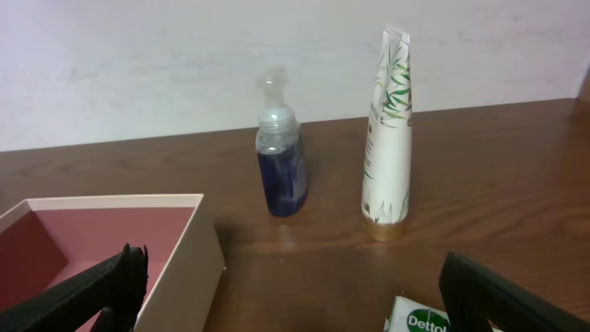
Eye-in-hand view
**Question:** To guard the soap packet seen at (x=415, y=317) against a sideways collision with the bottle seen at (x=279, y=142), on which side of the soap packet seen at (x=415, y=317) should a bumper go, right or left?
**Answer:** left

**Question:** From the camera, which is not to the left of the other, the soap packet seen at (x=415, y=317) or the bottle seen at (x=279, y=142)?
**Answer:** the soap packet

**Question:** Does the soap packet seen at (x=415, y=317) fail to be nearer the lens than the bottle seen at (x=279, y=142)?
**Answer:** no

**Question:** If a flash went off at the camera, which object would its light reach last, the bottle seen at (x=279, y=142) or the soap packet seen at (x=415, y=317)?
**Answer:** the bottle

